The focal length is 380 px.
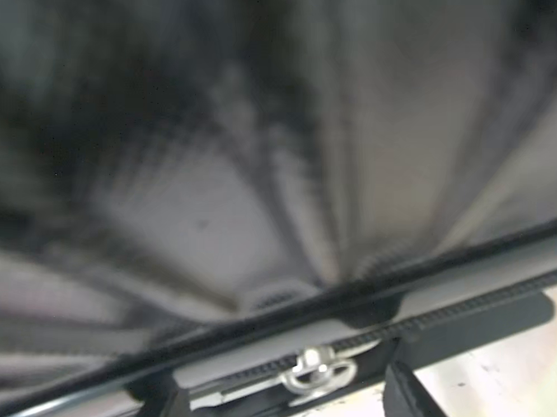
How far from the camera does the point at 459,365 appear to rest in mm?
185

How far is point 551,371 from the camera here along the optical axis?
177mm

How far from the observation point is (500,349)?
0.603 feet

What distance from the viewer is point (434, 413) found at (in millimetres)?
79

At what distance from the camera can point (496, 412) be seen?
0.177 m

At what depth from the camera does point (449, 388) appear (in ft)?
0.602
